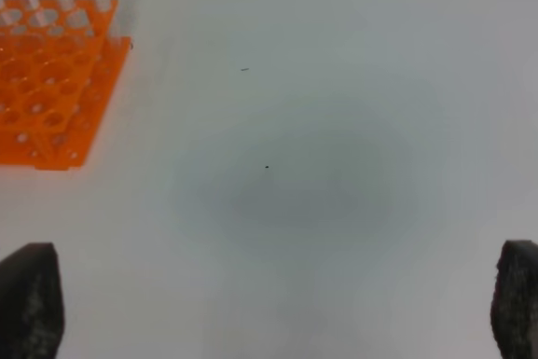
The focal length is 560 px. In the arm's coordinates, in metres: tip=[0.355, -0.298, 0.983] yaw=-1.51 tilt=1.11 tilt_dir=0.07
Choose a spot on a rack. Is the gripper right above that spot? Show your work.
Rack: at (25, 89)
Spot straight below the gripper: below the image
Offset right in the image: about -0.206 m
Offset up in the image: about 0.298 m
Image right, in the arm's axes = (cos(yaw), sin(yaw)) = (cos(-1.51), sin(-1.51)) = (0.061, -0.998)
Image up, in the arm's axes = (-sin(yaw), cos(yaw)) = (0.998, 0.061)
Move = offset right * image right + offset up * image up = -0.206 * (0.061, -0.998) + 0.298 * (0.998, 0.061) = (0.285, 0.224) m
Goal = tip + move = (0.355, -0.298) + (0.285, 0.224) = (0.640, -0.074) m
Length of the move = sqrt(0.285^2 + 0.224^2) = 0.362 m
Lined up (within 0.02 m)? 0.362 >= 0.02, so no
